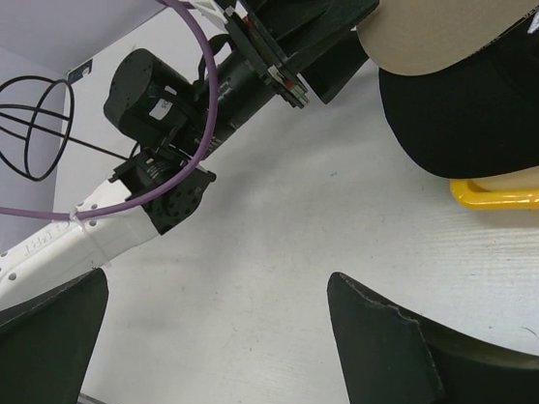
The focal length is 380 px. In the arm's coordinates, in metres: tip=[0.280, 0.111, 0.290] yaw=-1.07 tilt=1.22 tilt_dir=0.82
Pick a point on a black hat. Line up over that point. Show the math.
Black hat: at (465, 120)
Spot straight below the gripper: (416, 303)
Offset right in the picture: about 0.069 m
Offset up in the picture: about 0.120 m
Picture right, in the arm's axes = (cos(yaw), sin(yaw)) = (cos(-1.07), sin(-1.07)) = (0.480, -0.877)
Picture up, in the arm's axes = (-sin(yaw), cos(yaw)) = (0.877, 0.480)
Move = offset right * picture right + offset up * picture up = 0.069 * (0.480, -0.877) + 0.120 * (0.877, 0.480) = (0.138, -0.003) m
Target = tip + move = (0.280, 0.111) + (0.138, -0.003) = (0.418, 0.108) m
Length of the move = sqrt(0.138^2 + (-0.003)^2) = 0.138 m
Already lined up (within 0.02 m)? 0.138 >= 0.02, so no
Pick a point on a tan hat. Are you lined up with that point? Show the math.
Tan hat: at (413, 38)
Spot straight below the gripper: (416, 303)
Offset right in the picture: about 0.048 m
Offset up in the picture: about 0.183 m
Picture right, in the arm's axes = (cos(yaw), sin(yaw)) = (cos(-1.07), sin(-1.07)) = (0.480, -0.877)
Picture up, in the arm's axes = (-sin(yaw), cos(yaw)) = (0.877, 0.480)
Move = offset right * picture right + offset up * picture up = 0.048 * (0.480, -0.877) + 0.183 * (0.877, 0.480) = (0.184, 0.046) m
Target = tip + move = (0.280, 0.111) + (0.184, 0.046) = (0.464, 0.157) m
Length of the move = sqrt(0.184^2 + 0.046^2) = 0.190 m
Lined up (within 0.02 m)? 0.190 >= 0.02, so no
